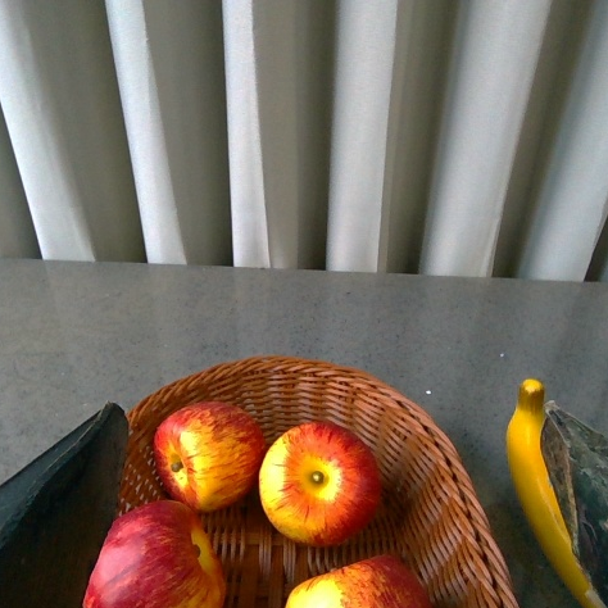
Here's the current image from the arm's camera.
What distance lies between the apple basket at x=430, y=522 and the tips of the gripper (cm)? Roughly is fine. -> About 24 centimeters
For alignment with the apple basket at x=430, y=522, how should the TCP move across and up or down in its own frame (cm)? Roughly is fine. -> 8 centimeters to the right and 19 centimeters down
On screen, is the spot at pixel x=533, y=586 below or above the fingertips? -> Below
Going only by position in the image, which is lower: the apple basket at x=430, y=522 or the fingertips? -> The apple basket at x=430, y=522
